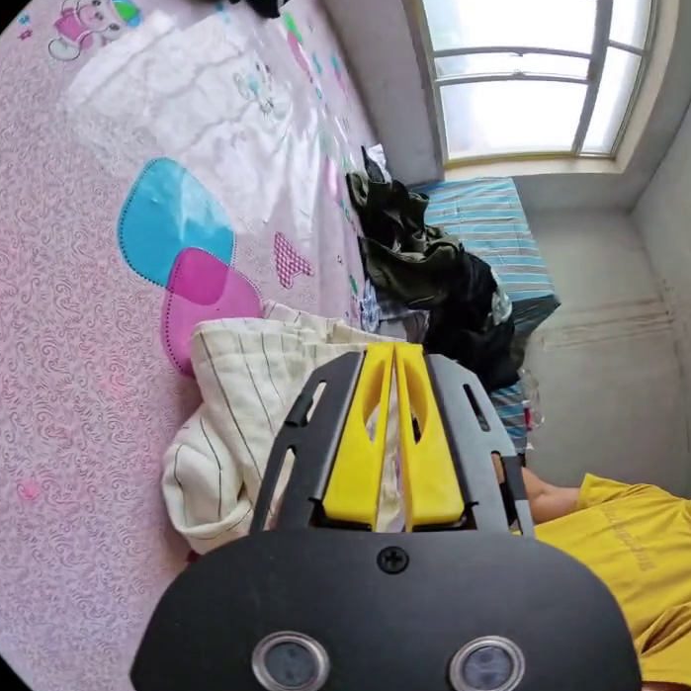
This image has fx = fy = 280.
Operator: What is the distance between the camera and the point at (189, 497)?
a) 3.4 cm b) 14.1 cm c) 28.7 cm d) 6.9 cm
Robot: b
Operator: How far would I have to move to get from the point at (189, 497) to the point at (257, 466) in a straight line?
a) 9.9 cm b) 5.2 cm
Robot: b
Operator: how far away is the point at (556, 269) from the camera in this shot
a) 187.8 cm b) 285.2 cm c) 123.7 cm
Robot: a
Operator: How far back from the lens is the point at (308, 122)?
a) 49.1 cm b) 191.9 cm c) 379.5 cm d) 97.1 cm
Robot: a
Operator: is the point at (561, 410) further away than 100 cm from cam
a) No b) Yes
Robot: b
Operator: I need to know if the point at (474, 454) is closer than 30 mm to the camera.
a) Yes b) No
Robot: b
